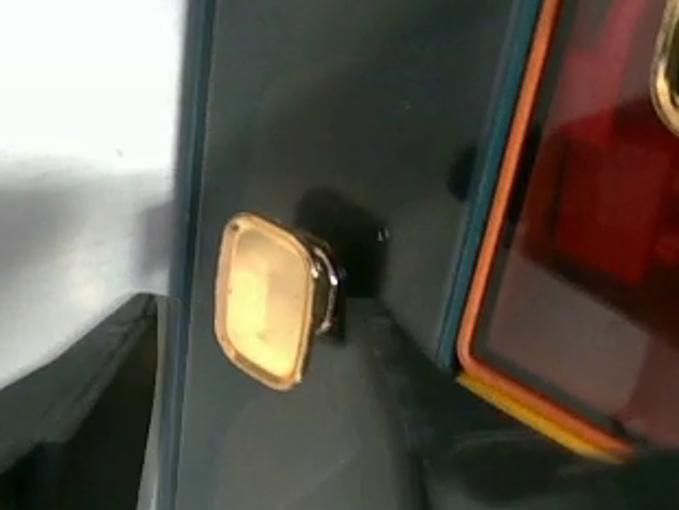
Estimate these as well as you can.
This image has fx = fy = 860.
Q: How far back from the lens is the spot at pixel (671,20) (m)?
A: ~0.118 m
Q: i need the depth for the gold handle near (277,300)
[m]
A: ~0.185 m
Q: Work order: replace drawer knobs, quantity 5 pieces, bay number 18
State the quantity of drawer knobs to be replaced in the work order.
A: 5 pieces
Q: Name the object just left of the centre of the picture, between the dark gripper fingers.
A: A gold knob
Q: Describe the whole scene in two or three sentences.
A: A shiny gold, rounded-square knob sticks out from a dark, smooth panel with teal edges, and dark gripper fingers reach in from below. To the right is a reddish see-through panel with an orange rim, with part of another gold-rimmed piece at the top corner. A bright white and grey surface fills the left side.
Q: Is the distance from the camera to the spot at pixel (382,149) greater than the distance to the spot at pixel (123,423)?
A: Yes
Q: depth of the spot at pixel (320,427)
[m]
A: ~0.208 m
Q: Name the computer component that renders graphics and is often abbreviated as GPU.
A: Graphics processing unit
